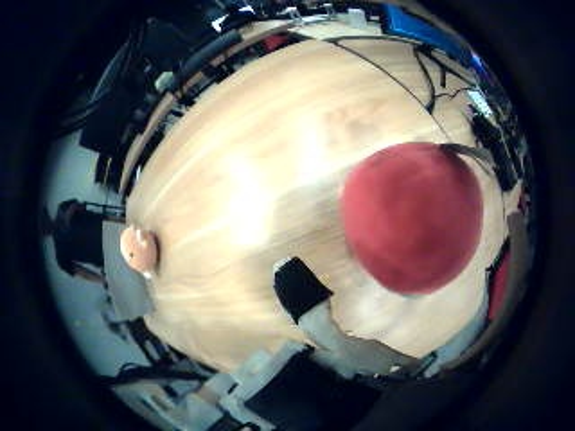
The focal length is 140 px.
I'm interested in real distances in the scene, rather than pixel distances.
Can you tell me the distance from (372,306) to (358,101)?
0.890 feet

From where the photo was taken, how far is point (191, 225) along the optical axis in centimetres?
22.4

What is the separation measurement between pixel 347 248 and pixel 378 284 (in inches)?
2.20

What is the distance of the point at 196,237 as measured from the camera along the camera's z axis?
21.5 cm

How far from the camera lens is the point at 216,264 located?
0.634 ft

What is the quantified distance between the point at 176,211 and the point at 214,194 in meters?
0.130

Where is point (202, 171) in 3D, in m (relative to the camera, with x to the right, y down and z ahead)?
(-0.161, -0.077, 0.231)

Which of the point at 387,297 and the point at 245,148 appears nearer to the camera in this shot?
the point at 387,297

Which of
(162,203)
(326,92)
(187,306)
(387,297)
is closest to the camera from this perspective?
(387,297)

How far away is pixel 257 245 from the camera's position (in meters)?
0.172

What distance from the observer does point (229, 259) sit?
18.6 centimetres

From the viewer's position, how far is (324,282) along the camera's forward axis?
0.140 meters

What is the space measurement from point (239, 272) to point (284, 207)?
111 millimetres

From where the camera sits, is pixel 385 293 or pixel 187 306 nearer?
pixel 385 293

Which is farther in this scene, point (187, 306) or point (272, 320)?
point (187, 306)

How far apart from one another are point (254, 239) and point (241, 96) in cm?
29.9

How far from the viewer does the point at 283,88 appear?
7.67 inches

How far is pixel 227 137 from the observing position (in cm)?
22.0

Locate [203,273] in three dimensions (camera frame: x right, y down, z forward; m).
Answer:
(-0.142, 0.108, 0.201)

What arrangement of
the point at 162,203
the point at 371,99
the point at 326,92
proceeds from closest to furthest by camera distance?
the point at 371,99
the point at 326,92
the point at 162,203

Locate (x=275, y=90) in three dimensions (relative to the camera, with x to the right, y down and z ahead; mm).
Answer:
(-19, -226, 200)

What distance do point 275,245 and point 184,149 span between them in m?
0.334

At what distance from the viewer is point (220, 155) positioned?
0.219 m
